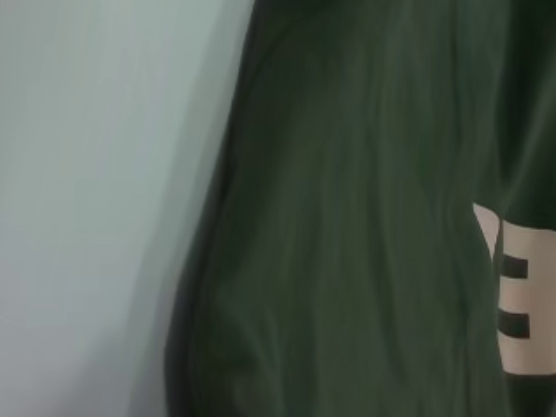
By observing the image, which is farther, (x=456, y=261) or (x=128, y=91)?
(x=456, y=261)

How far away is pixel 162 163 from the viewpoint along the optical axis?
0.20 m

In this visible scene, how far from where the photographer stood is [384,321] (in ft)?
0.90

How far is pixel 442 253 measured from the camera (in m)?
0.31

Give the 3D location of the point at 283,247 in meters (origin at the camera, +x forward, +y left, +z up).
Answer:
(0.212, -0.001, -0.008)

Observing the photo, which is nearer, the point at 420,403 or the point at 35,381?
the point at 35,381

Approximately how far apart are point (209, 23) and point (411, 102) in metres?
0.09

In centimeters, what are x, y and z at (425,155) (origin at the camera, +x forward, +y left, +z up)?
(30.1, -4.1, 1.5)

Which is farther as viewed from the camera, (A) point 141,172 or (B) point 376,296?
(B) point 376,296

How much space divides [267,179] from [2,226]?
6.8 cm

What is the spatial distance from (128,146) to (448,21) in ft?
0.51

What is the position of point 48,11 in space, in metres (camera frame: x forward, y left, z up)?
(0.173, 0.038, 0.033)

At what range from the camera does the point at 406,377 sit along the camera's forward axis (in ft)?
0.94

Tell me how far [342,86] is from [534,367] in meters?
0.19

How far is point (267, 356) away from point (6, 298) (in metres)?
0.06

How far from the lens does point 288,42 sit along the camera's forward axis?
232mm

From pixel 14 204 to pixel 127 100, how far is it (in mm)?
37

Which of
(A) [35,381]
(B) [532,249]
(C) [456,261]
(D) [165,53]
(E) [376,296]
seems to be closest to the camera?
(A) [35,381]

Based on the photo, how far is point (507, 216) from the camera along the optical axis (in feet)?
1.28

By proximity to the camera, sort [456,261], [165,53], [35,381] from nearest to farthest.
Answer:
[35,381], [165,53], [456,261]

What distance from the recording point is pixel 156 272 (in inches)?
7.77

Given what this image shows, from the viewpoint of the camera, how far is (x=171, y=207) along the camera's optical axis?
0.20 m

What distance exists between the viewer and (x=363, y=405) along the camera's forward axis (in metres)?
0.26
